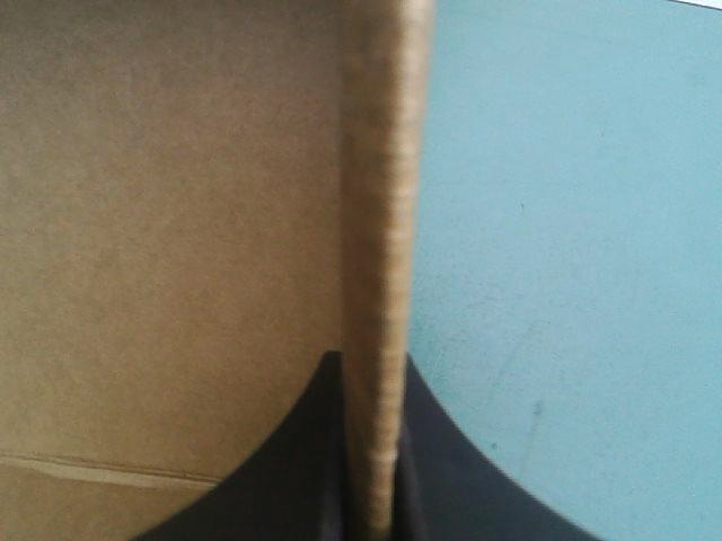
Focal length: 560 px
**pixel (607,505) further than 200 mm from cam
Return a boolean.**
True

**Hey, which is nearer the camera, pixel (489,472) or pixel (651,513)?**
Pixel (489,472).

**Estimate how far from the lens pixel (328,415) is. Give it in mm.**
90 mm.

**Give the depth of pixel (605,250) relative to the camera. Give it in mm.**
404 mm.

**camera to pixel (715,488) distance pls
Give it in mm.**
348 mm.

